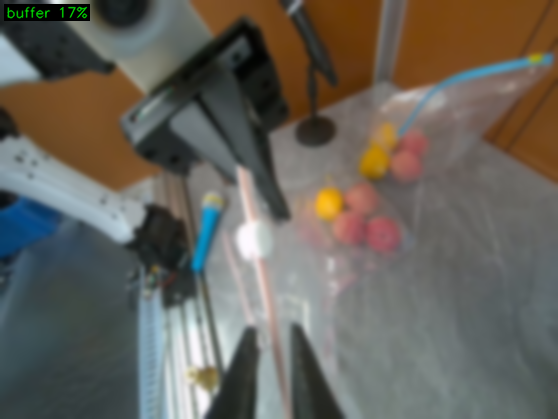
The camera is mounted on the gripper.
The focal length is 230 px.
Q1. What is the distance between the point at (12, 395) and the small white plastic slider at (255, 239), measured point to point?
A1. 668 mm

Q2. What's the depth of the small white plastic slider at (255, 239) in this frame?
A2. 103 mm

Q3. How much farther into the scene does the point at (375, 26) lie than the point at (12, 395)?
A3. 246 mm

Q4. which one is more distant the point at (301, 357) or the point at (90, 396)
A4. the point at (90, 396)

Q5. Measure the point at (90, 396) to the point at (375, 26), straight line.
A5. 1044 mm

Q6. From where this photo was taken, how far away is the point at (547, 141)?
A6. 485 mm

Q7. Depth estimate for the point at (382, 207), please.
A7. 510 mm

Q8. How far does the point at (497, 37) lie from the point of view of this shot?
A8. 485 mm

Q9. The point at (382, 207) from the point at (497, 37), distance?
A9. 396 mm

